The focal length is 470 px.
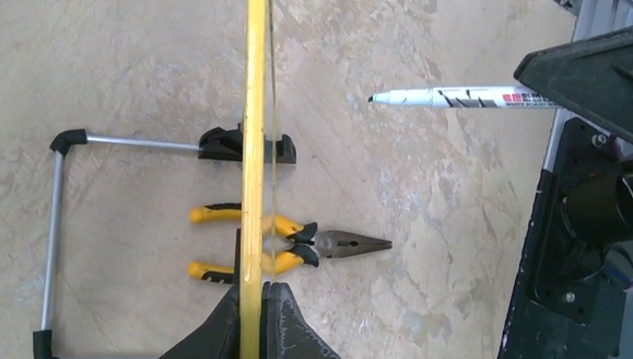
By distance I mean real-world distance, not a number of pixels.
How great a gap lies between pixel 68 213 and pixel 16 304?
65 mm

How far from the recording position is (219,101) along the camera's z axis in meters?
0.365

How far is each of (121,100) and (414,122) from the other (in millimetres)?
248

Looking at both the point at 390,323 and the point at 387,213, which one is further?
the point at 387,213

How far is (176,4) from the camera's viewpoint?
1.226ft

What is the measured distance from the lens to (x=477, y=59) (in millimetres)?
481

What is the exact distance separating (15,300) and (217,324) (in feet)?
0.807

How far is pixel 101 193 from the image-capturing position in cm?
31.4

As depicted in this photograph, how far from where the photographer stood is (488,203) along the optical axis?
440 mm

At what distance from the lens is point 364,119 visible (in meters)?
0.412

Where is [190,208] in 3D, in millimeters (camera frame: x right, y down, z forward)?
(-91, 21, 335)

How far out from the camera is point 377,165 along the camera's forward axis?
1.329 ft

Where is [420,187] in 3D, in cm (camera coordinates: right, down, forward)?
(9.0, 0.8, 41.6)

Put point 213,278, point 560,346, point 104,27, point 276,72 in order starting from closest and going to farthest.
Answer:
point 213,278 < point 104,27 < point 276,72 < point 560,346

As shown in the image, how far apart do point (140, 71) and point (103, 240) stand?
0.128 m

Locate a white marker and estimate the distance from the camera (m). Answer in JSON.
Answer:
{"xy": [462, 95], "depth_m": 0.231}

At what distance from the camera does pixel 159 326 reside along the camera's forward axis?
306 mm

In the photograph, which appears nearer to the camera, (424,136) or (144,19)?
(144,19)
